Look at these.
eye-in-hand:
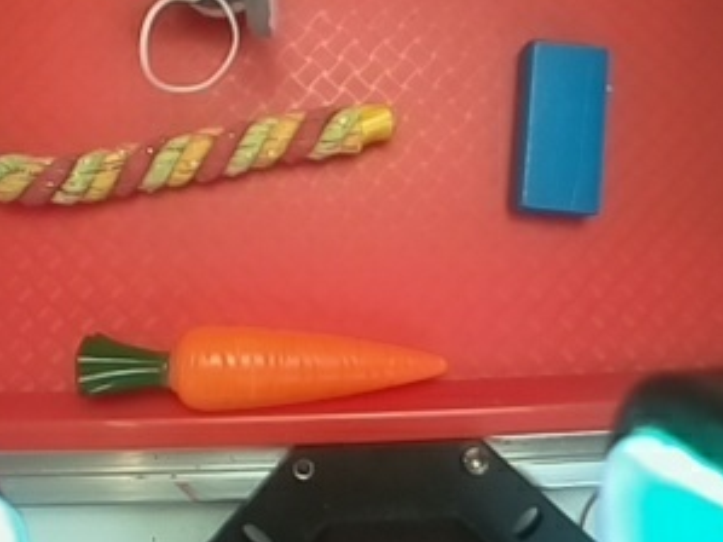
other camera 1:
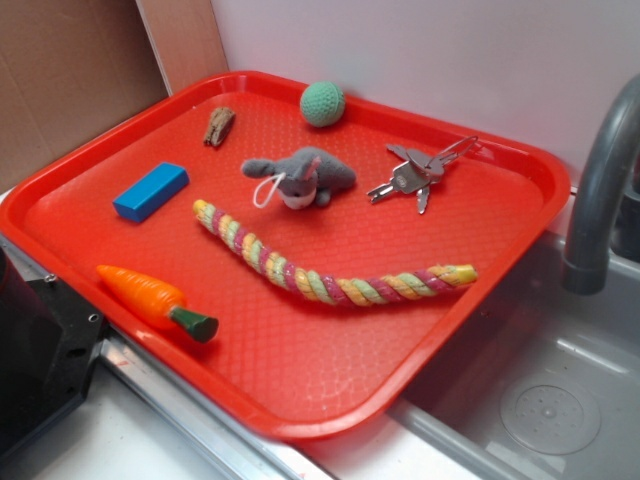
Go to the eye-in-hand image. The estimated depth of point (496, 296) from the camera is 303 mm.
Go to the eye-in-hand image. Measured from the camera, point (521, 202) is 292 mm away.
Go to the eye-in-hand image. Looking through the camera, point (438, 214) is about 302 mm away.
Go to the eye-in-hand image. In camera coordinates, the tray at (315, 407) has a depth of 291 mm.
